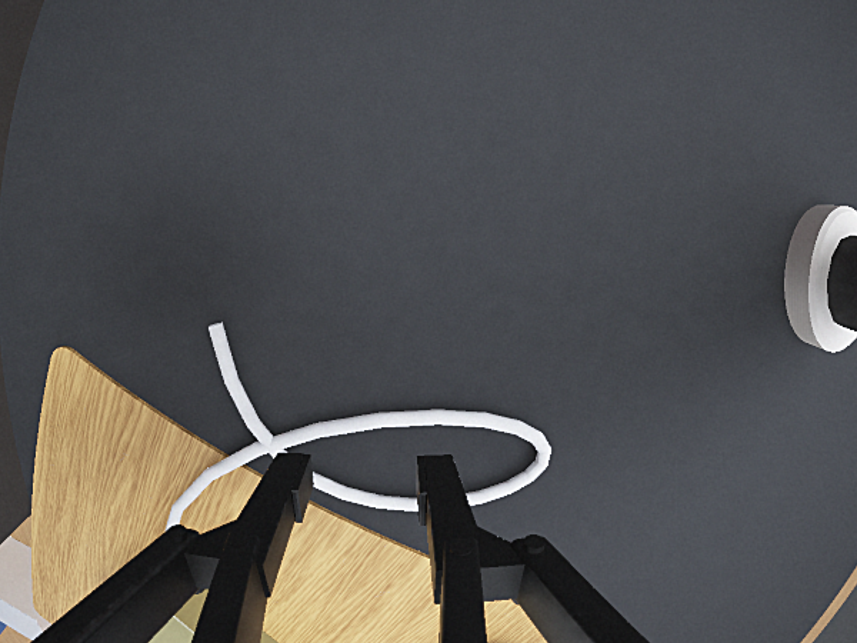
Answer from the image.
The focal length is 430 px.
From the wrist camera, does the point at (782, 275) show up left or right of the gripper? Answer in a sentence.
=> Relative to the end effector, the point at (782, 275) falls on the right.
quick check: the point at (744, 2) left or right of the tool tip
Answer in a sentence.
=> Relative to my fingers, the point at (744, 2) is on my right.
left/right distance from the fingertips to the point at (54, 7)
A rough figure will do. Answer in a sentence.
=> The sideways correction needed to align the end effector with the point at (54, 7) is 18 centimetres to the left.
